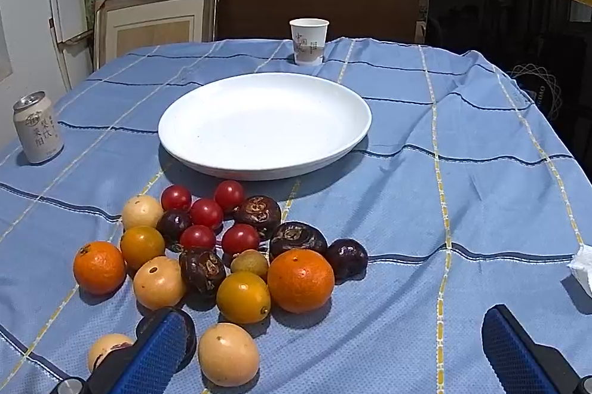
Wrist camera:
Query: With a dark bar growing down from the image's top, would the paper cup @ column 309, row 32 stay uncovered longer than the larger orange @ column 298, row 274?
Result: no
Query: If the wrist camera were aimed at the tin can @ column 33, row 116, which way should it pan to aim at the paper cup @ column 309, row 32, right or left?
Result: right
Query: If this photo were flipped upside down, would the larger orange @ column 298, row 274 appear below the paper cup @ column 309, row 32?
Result: no
Query: Suppose someone insists the tin can @ column 33, row 116 is not farther from the camera than the larger orange @ column 298, row 274. Are they wrong or right?
Result: wrong
